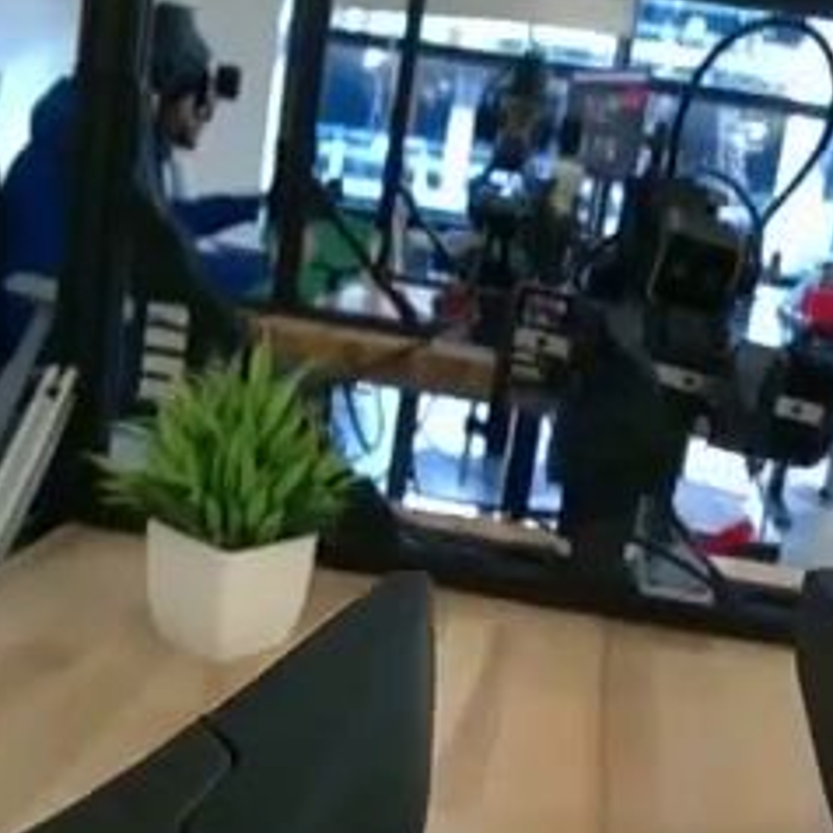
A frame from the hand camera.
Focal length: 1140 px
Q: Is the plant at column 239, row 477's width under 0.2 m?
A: Yes
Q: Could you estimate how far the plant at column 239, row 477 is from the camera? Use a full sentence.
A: Measured from the camera, the plant at column 239, row 477 is 58 cm away.
